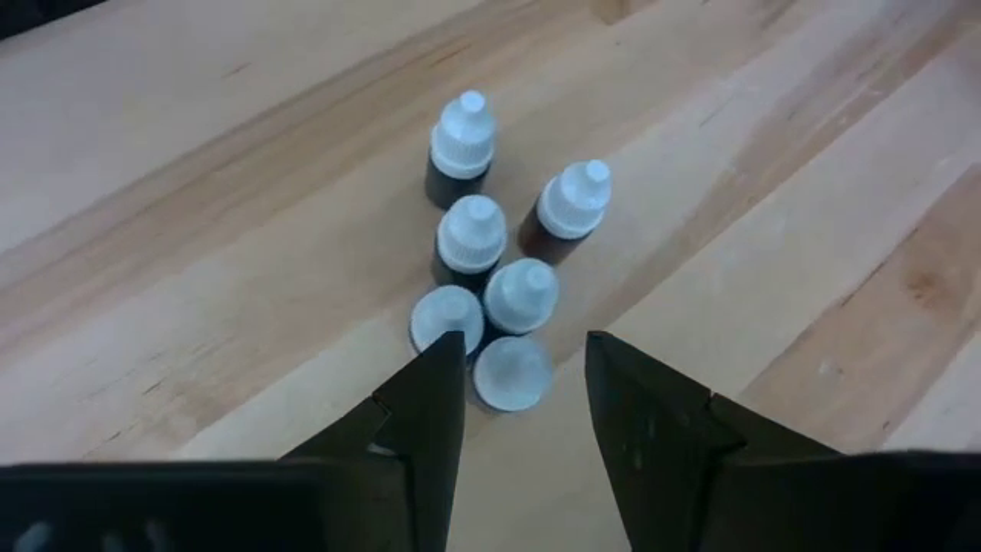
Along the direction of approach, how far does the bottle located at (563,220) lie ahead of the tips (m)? About 0.036 meters, forward only.
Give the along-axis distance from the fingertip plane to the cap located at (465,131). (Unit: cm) That'd be 3.5 centimeters.
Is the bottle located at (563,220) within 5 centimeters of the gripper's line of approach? Yes
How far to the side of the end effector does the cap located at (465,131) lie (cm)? 1.6 centimeters to the left, approximately.
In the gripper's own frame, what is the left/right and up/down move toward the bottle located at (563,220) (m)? Go 0.010 meters to the right and 0.022 meters up.
